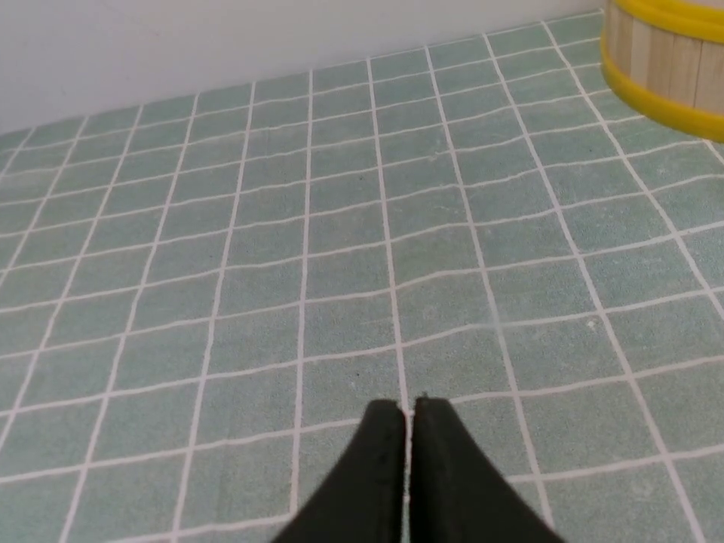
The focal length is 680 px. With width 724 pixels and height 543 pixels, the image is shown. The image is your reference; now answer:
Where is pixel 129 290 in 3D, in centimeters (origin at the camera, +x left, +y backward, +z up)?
(13.1, -39.2, -1.1)

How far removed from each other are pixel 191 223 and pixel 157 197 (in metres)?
0.048

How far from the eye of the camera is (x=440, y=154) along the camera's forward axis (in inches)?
17.20

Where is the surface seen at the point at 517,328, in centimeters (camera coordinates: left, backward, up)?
(-7.2, -31.1, -2.6)

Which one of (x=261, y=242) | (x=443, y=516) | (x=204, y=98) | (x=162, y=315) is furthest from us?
(x=204, y=98)

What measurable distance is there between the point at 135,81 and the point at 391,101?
0.222 meters

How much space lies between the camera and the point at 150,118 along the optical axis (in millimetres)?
562

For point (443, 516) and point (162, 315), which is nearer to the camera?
point (443, 516)

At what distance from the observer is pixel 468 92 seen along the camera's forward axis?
492 mm

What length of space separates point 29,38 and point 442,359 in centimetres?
44.6

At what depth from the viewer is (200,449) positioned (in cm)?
29.6

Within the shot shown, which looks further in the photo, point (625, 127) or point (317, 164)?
point (317, 164)

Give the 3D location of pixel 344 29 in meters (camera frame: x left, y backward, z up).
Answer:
(0.014, -0.556, 0.196)

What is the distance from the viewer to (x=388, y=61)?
1.830 ft

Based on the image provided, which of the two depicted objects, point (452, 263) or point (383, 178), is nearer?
point (452, 263)

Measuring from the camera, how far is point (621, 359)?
0.286 meters

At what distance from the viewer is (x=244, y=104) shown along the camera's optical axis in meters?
0.549

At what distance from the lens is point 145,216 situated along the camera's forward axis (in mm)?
450

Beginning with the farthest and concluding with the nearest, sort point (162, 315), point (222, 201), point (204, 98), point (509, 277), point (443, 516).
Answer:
point (204, 98), point (222, 201), point (162, 315), point (509, 277), point (443, 516)

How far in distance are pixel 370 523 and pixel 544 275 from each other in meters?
0.273

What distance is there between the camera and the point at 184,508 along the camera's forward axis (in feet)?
0.905

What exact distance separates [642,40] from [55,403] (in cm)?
37.7

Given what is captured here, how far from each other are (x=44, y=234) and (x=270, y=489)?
0.895 feet
